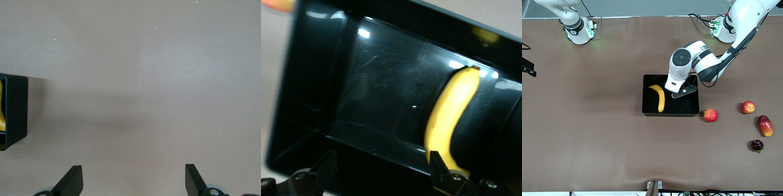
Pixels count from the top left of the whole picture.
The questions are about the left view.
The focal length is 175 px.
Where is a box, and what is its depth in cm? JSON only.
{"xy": [15, 110], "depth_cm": 55.9}
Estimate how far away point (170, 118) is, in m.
0.604
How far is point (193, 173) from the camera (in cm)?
12.9
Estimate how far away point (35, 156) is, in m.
0.655
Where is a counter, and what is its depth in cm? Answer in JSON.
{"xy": [158, 85], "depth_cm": 58.9}
